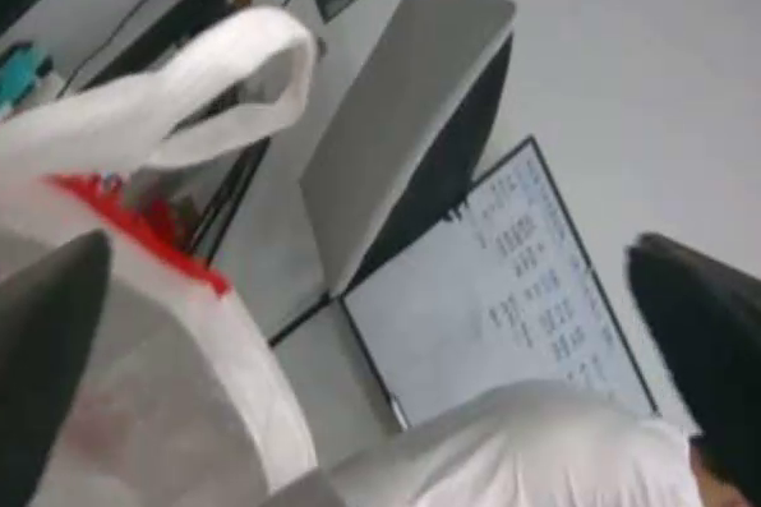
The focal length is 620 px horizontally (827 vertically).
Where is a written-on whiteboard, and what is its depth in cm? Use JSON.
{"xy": [492, 300], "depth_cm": 240.0}
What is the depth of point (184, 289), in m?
0.298
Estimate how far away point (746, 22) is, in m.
2.302
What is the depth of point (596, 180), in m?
2.382
